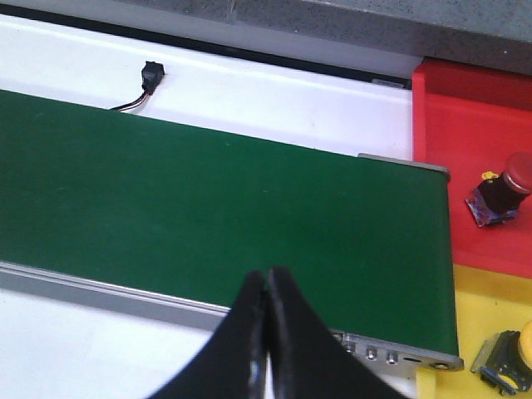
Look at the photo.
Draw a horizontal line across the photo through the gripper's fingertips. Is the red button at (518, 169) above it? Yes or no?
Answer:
yes
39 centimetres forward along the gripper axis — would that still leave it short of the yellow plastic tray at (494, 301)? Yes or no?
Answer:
no
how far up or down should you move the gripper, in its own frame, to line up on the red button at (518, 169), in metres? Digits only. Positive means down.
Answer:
+0.034
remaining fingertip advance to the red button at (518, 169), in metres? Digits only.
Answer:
0.230
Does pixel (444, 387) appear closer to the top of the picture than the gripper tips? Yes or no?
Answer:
no
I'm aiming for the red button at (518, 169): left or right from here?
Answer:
right
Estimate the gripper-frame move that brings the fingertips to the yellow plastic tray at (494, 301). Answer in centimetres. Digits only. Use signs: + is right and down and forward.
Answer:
+19.6, +14.6, +20.6
